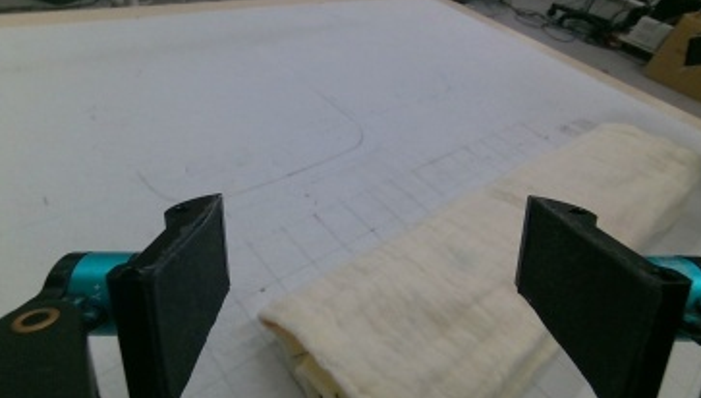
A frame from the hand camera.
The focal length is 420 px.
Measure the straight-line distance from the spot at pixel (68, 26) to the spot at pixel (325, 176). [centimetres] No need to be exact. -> 25 cm
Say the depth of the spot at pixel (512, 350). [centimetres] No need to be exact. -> 16 cm
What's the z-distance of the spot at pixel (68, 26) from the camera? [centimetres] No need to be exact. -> 31 cm
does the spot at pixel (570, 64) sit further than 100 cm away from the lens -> no
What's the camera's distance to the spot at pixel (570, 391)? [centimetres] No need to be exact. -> 18 cm
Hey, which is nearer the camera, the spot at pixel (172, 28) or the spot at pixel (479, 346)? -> the spot at pixel (479, 346)
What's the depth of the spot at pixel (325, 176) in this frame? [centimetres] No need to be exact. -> 24 cm
